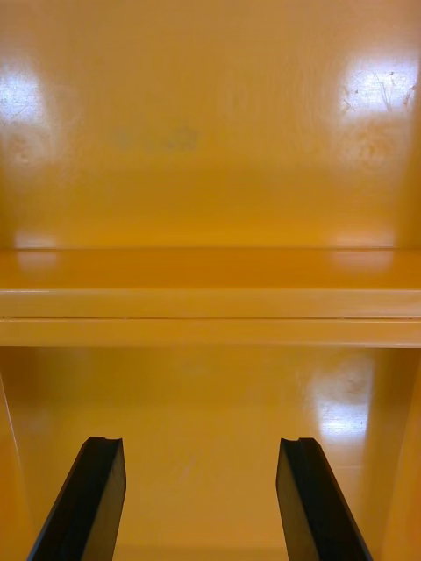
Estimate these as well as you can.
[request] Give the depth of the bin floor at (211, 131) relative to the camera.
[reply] about 20 cm
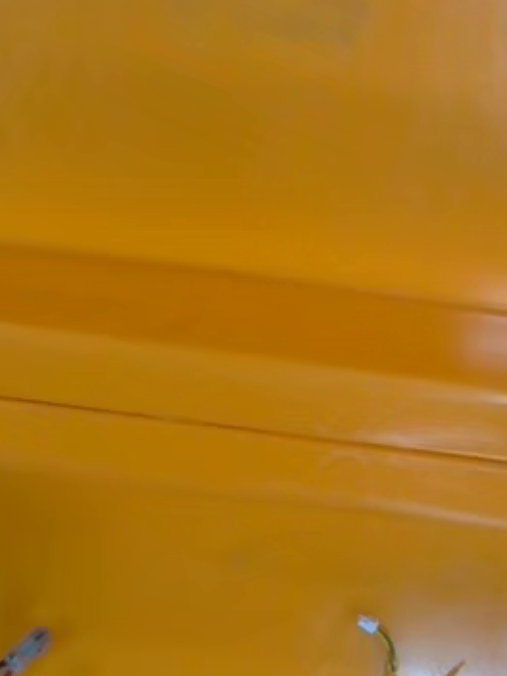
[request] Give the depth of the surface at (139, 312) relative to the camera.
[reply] about 16 cm
